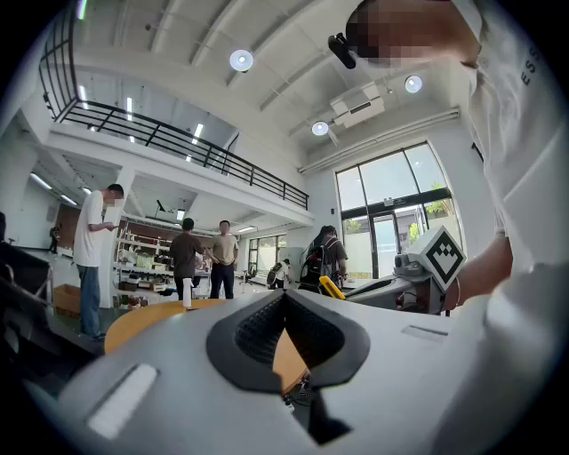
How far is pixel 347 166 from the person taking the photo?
4.619 m

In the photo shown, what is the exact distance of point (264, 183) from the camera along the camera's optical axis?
3.758 meters

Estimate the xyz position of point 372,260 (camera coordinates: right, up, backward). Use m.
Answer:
(2.645, -1.054, -3.578)

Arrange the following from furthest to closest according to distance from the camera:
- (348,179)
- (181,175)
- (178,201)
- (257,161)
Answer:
(348,179) > (257,161) > (178,201) > (181,175)

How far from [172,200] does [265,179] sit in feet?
9.157

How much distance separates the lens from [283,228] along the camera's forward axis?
597.6 centimetres

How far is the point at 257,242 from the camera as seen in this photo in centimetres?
680.6

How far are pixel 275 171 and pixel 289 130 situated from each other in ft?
6.207

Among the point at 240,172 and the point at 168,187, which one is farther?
the point at 240,172

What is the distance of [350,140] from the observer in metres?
4.003

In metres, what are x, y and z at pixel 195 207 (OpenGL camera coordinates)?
(-2.544, 0.530, -3.394)

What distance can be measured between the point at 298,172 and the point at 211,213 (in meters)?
3.715

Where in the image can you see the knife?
(331, 286)

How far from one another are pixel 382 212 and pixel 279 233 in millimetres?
4204

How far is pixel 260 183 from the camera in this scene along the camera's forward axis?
151.09 inches

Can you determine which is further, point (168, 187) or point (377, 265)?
point (377, 265)

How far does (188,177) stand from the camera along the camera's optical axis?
2.125m

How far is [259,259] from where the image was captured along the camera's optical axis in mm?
6658
